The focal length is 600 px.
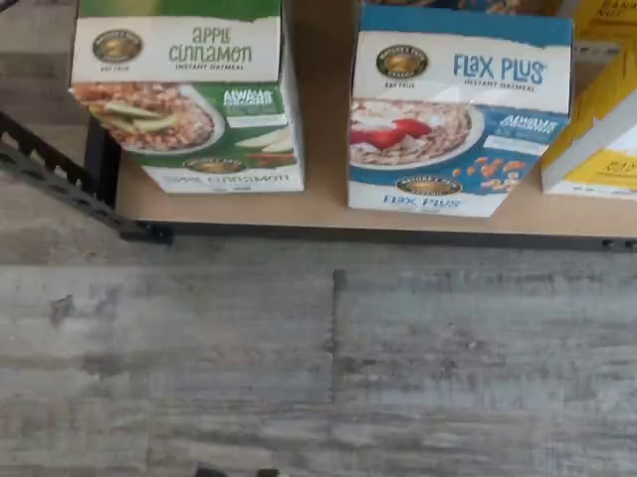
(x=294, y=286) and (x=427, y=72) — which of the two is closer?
(x=427, y=72)

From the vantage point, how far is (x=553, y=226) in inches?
21.04

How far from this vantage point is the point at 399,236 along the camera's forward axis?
57.6 centimetres

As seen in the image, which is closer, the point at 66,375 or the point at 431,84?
the point at 431,84

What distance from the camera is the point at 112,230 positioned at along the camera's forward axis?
0.632 m

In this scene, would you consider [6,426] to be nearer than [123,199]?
No

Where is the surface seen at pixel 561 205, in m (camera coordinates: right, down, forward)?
(0.209, -0.039, 0.536)

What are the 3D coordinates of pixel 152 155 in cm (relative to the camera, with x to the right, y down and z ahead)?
(-12.9, -7.0, 44.6)

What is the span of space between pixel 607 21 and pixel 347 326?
13.81 inches

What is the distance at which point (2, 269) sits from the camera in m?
0.630

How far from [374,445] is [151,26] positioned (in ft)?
1.370

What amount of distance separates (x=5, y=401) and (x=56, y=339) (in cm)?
7.8

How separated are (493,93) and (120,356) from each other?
449 millimetres

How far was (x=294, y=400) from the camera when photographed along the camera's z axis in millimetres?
591

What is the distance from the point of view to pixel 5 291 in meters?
0.625

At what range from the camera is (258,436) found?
58.7 centimetres

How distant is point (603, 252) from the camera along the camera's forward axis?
1.974 ft
